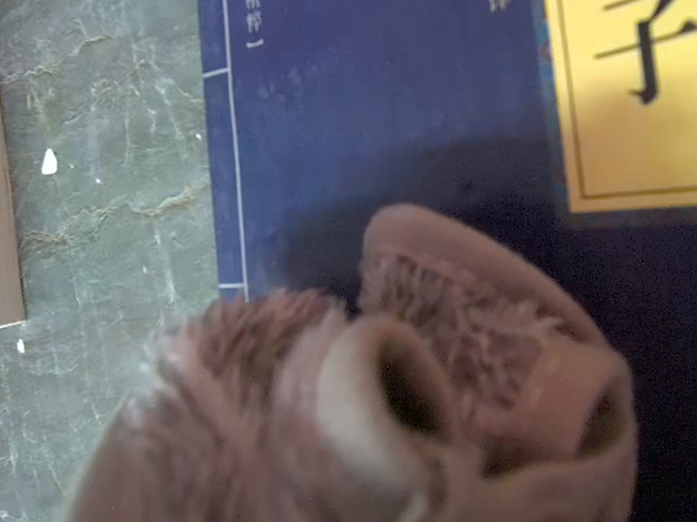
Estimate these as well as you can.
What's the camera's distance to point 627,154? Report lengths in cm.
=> 8.1
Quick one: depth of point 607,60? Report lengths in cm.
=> 8.0
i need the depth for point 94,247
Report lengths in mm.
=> 173
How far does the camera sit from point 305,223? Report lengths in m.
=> 0.120
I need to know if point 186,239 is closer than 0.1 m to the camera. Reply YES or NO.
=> NO.
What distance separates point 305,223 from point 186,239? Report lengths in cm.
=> 4.5
